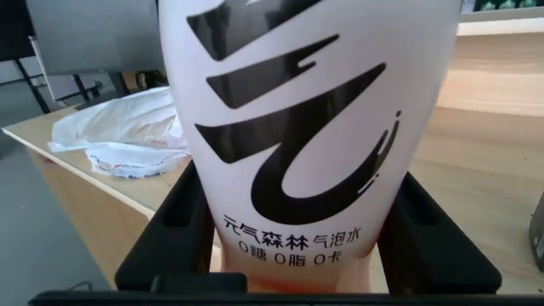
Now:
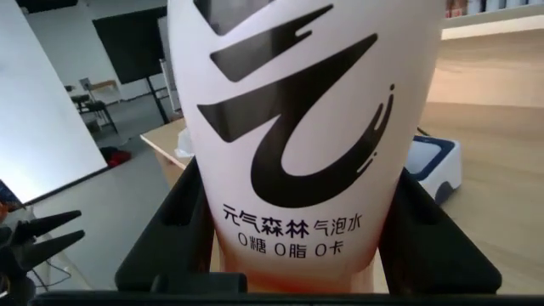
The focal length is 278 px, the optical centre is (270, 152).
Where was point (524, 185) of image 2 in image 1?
hidden
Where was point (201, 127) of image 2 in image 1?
moved
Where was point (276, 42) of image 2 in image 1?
moved
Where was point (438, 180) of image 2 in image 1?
hidden
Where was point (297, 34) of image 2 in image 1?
moved
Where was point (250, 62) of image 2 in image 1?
moved
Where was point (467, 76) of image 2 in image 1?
hidden
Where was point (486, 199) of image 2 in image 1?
hidden
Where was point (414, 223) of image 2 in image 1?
on the gripper
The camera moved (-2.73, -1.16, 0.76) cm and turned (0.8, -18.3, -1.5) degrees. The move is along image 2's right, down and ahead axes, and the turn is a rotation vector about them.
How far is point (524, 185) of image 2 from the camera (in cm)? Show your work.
Same point in image 1: hidden, so can't triangulate
Depth ≈ 34.6 cm
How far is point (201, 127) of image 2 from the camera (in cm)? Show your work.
Same point in image 1: it moved, so can't triangulate
Depth ≈ 6.7 cm
